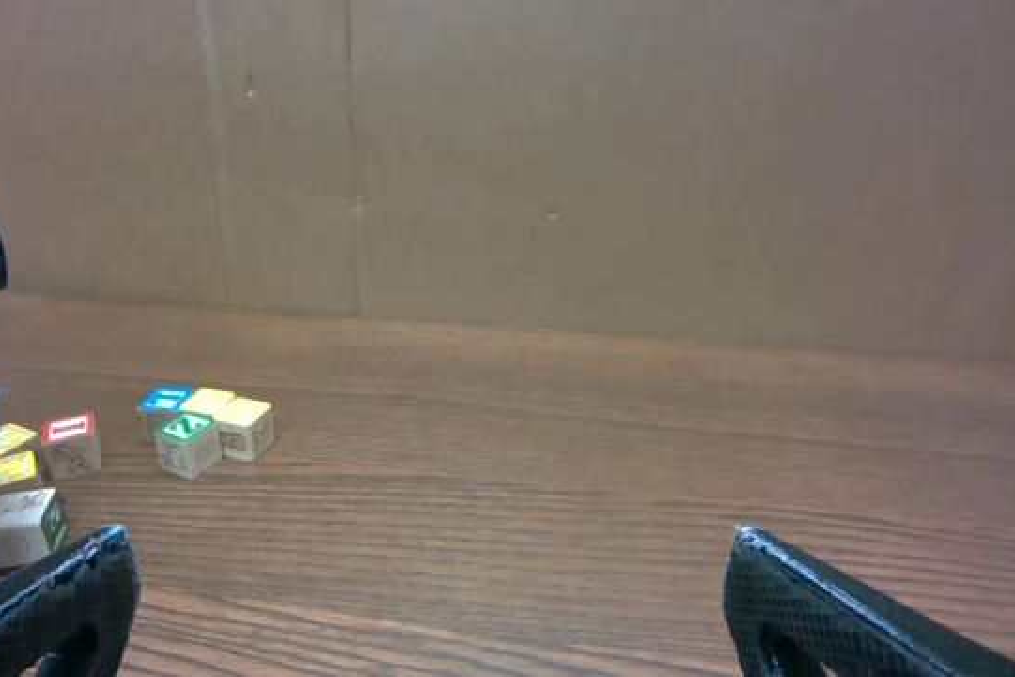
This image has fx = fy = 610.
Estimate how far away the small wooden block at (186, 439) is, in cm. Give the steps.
Physical size ~ 4.3 cm
Endpoints: (183, 414), (192, 478)
Size in the image = sqrt((192 - 183)**2 + (478 - 414)**2) = 65 px
Depth = focal length * physical size / size in the image = 610 * 4.3 / 65 = 40.4 cm
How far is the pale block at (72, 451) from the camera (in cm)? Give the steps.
Physical size ~ 3.9 cm
Endpoints: (64, 418), (78, 474)
Size in the image = sqrt((78 - 64)**2 + (474 - 418)**2) = 58 px
Depth = focal length * physical size / size in the image = 610 * 3.9 / 58 = 41.0 cm
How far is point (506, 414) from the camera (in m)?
0.477
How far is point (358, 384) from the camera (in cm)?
51.9
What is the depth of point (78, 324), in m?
0.635
